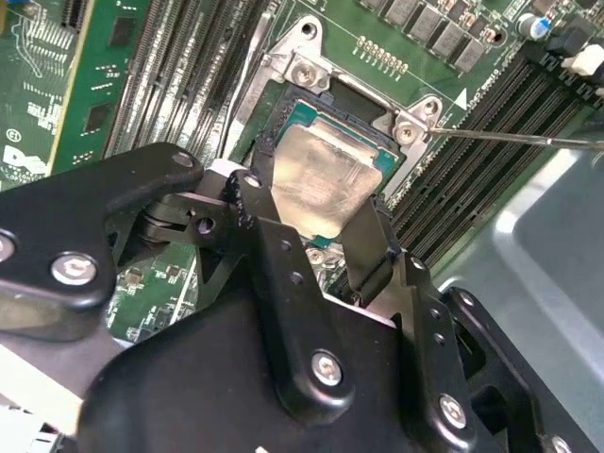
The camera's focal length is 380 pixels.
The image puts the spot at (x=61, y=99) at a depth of 138 mm.
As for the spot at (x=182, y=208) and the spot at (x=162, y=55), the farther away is the spot at (x=162, y=55).
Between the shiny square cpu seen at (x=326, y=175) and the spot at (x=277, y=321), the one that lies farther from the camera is the shiny square cpu seen at (x=326, y=175).
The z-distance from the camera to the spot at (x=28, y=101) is 138 mm.
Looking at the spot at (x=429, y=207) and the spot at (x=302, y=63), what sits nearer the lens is the spot at (x=302, y=63).
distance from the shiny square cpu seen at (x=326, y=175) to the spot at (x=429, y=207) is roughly 58 mm
